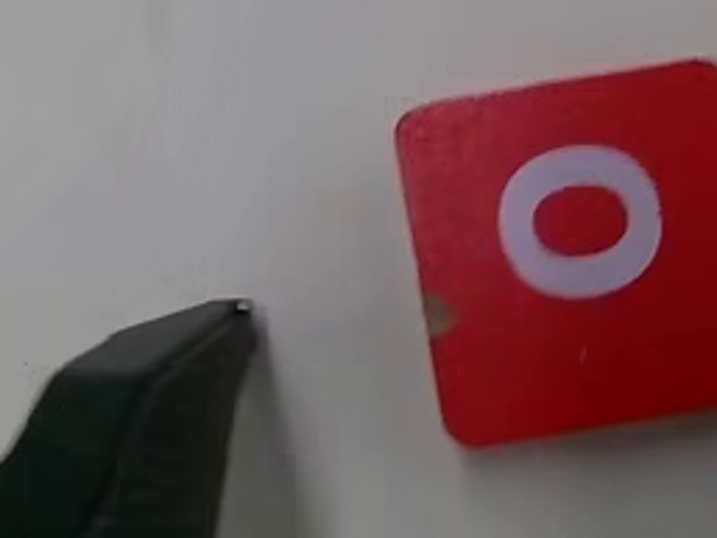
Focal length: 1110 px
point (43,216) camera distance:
112mm.
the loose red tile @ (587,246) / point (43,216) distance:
54mm.
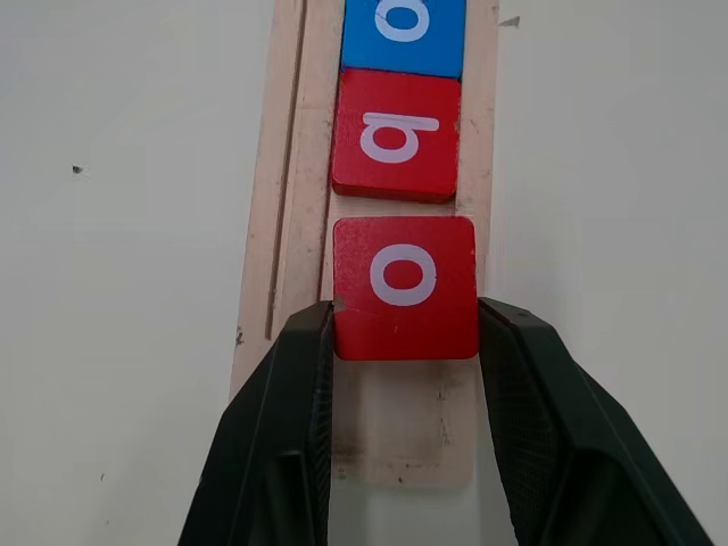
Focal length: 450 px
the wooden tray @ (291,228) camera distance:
112mm.
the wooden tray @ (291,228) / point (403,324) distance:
39mm.
